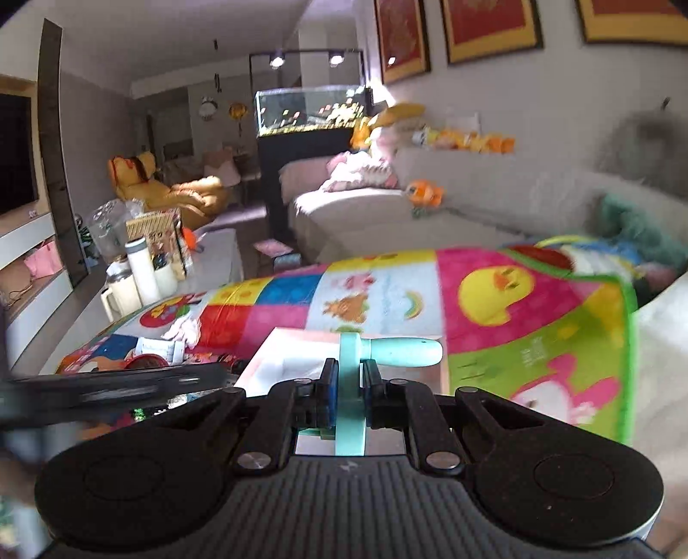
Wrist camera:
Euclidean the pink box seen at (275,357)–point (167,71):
5.62 meters
